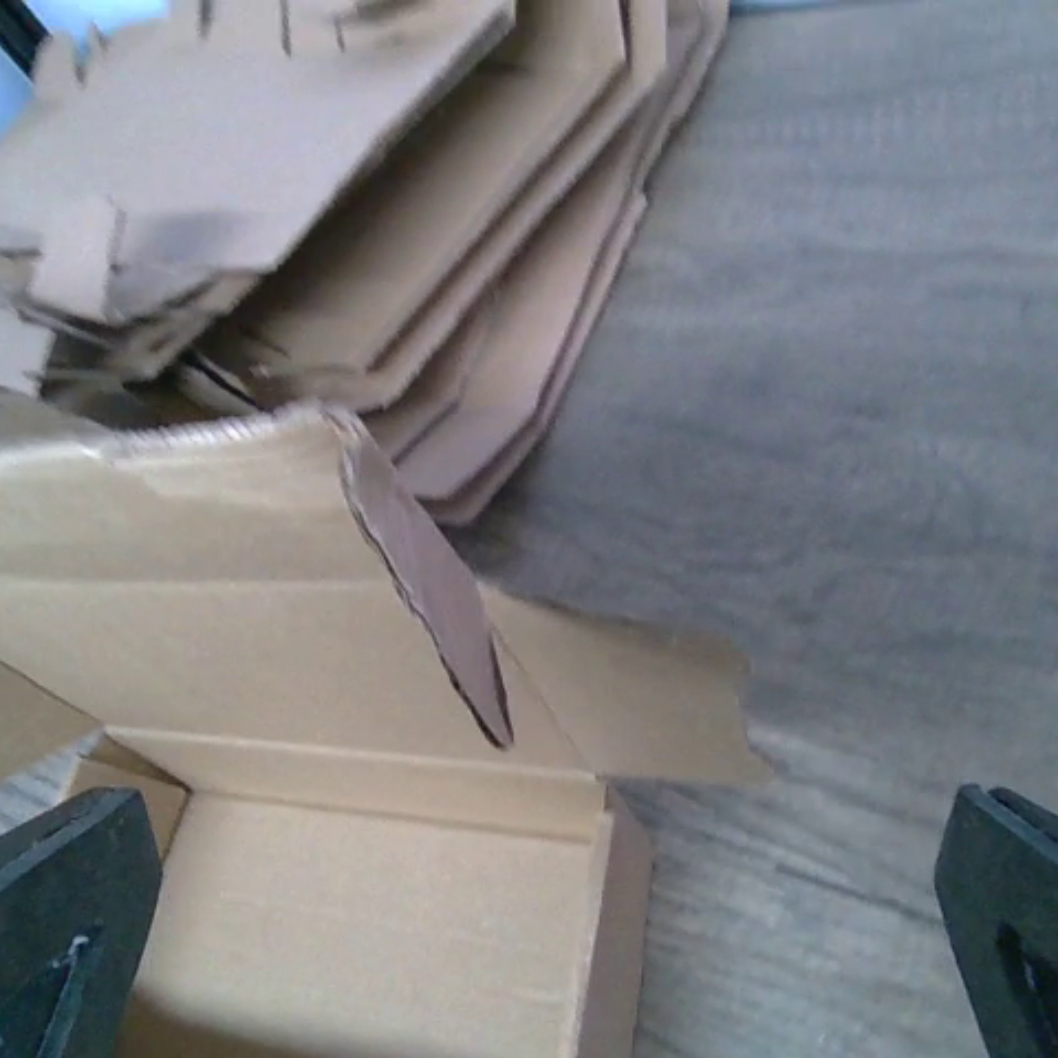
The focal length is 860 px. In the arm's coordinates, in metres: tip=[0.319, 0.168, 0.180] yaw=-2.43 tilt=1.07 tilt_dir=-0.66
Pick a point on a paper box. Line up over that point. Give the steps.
Paper box: at (408, 865)
Where the gripper would land: (756, 995)
Offset right in the image ≈ -0.105 m
Offset up in the image ≈ 0.040 m
Image right, in the arm's axes = (cos(yaw), sin(yaw)) = (cos(-2.43), sin(-2.43)) = (-0.757, -0.653)
Image up, in the arm's axes = (-sin(yaw), cos(yaw)) = (0.653, -0.757)
Move = offset right · image right + offset up · image up = -0.105 · (-0.757, -0.653) + 0.040 · (0.653, -0.757) = (0.106, 0.038) m
Target = tip + move = (0.319, 0.168) + (0.106, 0.038) = (0.425, 0.206) m
Length of the move = √(0.106² + 0.038²) = 0.113 m
Lined up already (within 0.02 m)? 0.113 ≥ 0.02, so no
